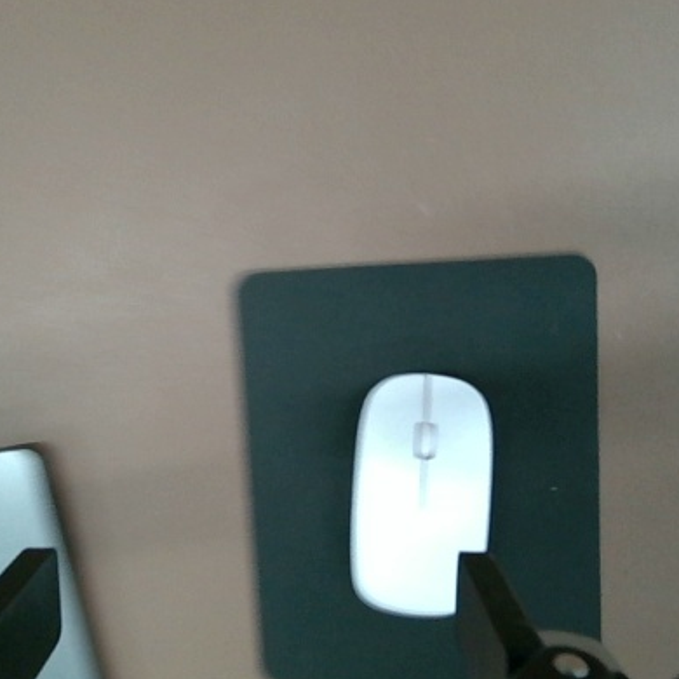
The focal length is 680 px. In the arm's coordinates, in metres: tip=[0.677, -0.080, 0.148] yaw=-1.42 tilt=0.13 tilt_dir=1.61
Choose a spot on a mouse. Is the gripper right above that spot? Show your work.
Mouse: at (423, 432)
Spot straight below the gripper: (320, 441)
Offset right in the picture: about 0.046 m
Offset up in the picture: about 0.010 m
Picture right, in the arm's axes = (cos(yaw), sin(yaw)) = (cos(-1.42), sin(-1.42)) = (0.150, -0.989)
Picture up, in the arm's axes = (-sin(yaw), cos(yaw)) = (0.989, 0.150)
Move = offset right * picture right + offset up * picture up = 0.046 * (0.150, -0.989) + 0.010 * (0.989, 0.150) = (0.017, -0.044) m
Target = tip + move = (0.677, -0.080) + (0.017, -0.044) = (0.694, -0.124) m
Distance to move = sqrt(0.017^2 + (-0.044)^2) = 0.047 m
Lined up (within 0.02 m)? 0.047 >= 0.02, so no
